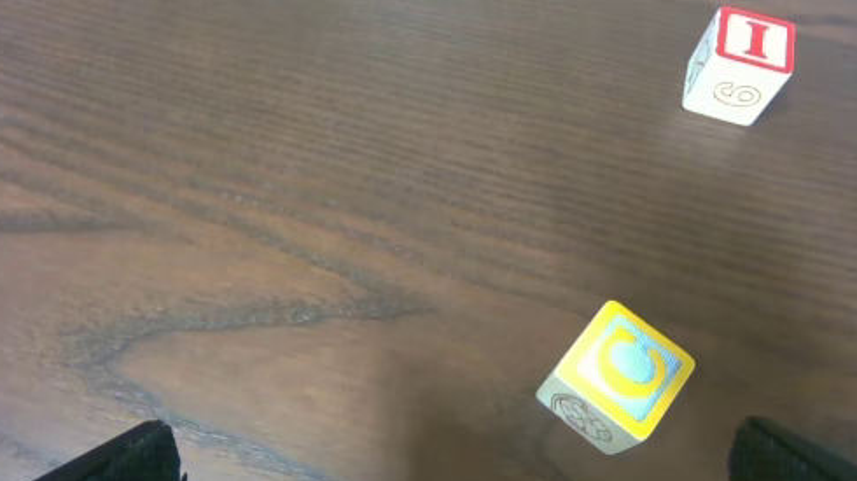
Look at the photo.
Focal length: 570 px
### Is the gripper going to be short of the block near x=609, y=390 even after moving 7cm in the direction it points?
nope

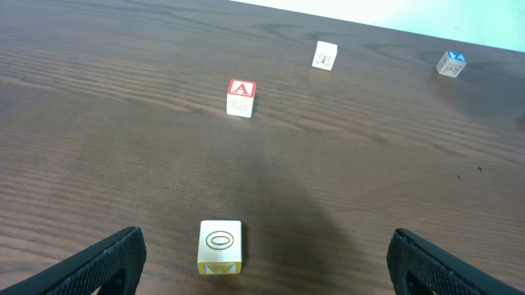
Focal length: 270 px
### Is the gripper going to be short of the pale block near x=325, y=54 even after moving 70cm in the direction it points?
nope

